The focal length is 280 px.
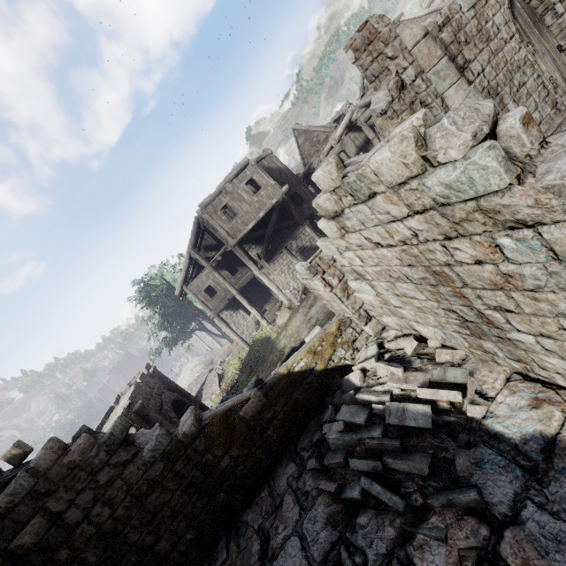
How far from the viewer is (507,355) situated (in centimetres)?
424

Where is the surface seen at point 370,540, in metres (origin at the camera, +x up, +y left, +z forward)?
(-3.88, -1.31, 4.26)

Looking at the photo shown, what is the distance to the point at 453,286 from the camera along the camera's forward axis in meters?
3.82

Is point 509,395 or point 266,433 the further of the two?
point 266,433

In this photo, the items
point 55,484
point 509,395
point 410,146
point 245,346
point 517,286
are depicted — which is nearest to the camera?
point 410,146

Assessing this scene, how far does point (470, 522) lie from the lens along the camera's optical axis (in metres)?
3.56

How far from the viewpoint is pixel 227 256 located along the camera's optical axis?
22.6 m

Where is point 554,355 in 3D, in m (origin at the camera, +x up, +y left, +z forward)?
(-0.88, -3.31, 3.45)

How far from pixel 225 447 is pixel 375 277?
5153 mm

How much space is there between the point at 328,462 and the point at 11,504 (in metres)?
6.31

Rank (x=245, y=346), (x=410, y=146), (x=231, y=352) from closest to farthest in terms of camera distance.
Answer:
(x=410, y=146)
(x=245, y=346)
(x=231, y=352)

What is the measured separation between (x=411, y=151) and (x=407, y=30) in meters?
6.85

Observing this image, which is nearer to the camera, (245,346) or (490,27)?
(490,27)

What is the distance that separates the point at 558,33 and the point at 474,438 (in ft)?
42.4

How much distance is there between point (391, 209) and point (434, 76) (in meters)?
6.33

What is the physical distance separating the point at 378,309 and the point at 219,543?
6466 millimetres

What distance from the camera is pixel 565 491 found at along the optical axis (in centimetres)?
314

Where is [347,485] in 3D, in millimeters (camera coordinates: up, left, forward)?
(-3612, -1146, 5059)

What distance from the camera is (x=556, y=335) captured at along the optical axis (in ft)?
10.4

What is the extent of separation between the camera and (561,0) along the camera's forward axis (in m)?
8.82

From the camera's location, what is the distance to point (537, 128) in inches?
91.4

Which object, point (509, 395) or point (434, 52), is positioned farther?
point (434, 52)

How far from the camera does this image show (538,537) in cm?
305
